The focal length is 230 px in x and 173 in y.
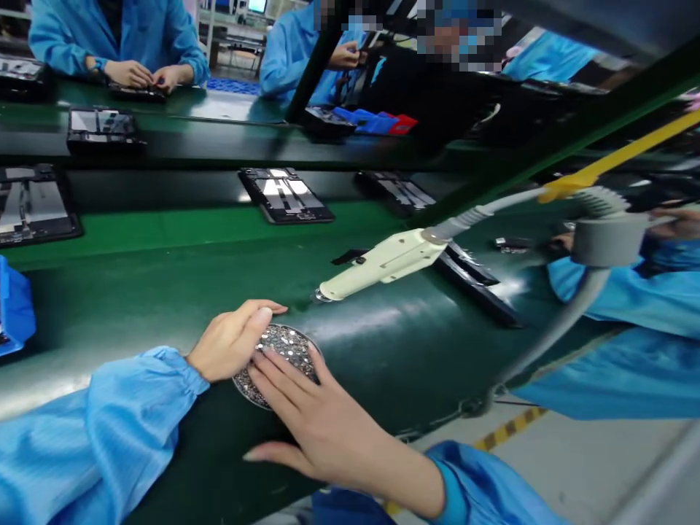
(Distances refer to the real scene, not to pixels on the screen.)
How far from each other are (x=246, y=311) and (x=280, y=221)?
28.8 centimetres

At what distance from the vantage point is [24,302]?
0.124m

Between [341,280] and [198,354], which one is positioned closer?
[198,354]

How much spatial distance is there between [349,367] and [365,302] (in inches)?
5.47

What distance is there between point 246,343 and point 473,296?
18.71 inches

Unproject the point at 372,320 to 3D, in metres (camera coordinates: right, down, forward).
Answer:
(0.030, 0.118, 0.413)

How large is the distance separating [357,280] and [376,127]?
1.042 meters

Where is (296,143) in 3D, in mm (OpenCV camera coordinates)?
(-175, -575, 853)

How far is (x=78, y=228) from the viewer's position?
0.214m

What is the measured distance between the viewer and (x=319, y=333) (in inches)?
13.55

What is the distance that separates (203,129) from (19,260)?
738mm

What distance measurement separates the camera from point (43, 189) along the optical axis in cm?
20.8

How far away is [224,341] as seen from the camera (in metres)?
0.199

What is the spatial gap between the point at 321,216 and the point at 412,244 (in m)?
0.326

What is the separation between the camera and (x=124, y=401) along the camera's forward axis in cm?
12.3

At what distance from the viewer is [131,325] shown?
195 millimetres

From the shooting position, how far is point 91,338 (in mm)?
164

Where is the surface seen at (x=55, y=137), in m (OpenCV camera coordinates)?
(-0.560, -0.355, 0.264)

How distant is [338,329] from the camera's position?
0.364 metres

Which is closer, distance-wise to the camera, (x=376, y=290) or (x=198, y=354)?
(x=198, y=354)

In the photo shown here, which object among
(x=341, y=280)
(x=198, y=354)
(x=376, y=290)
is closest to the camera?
(x=198, y=354)

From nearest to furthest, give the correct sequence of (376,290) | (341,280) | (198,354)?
(198,354)
(341,280)
(376,290)
